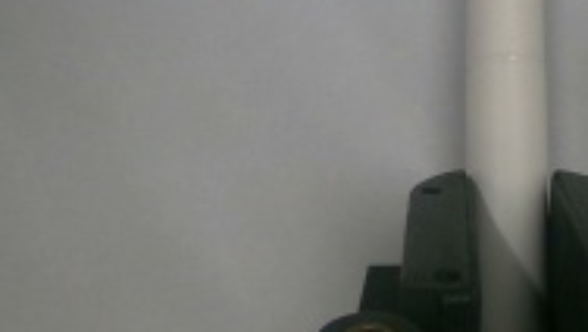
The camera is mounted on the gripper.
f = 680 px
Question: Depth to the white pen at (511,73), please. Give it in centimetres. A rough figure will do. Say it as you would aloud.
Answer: Nine centimetres

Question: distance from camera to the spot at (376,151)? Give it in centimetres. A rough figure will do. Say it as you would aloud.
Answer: Twelve centimetres

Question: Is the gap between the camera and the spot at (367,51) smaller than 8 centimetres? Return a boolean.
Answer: False

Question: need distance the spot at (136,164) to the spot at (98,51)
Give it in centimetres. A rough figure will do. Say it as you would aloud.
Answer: Two centimetres

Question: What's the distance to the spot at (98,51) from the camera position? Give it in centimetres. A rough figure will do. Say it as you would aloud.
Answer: Thirteen centimetres

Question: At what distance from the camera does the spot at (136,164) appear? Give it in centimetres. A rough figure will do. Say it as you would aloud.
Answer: Twelve centimetres

